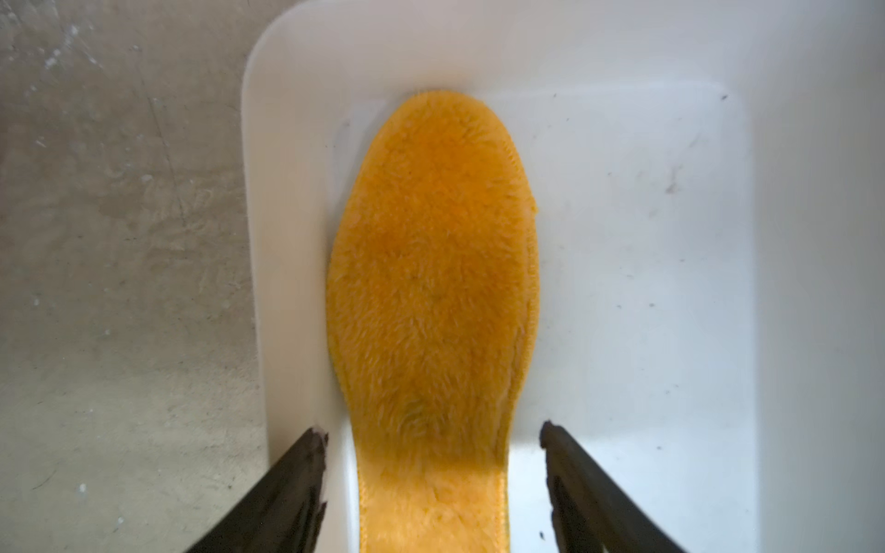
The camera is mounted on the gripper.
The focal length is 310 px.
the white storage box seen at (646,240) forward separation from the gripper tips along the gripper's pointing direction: 52 millimetres
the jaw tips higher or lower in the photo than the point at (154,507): higher
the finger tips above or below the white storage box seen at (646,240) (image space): below
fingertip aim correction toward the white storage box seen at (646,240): 82 millimetres to the right and 43 millimetres up
